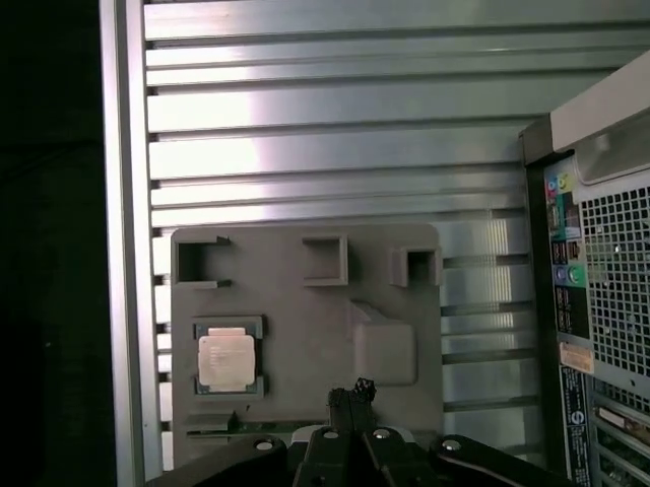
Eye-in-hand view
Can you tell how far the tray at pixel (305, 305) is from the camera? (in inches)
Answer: about 12.9 in
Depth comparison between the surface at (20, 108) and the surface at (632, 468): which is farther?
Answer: the surface at (20, 108)
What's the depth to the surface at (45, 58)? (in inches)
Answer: about 46.6 in
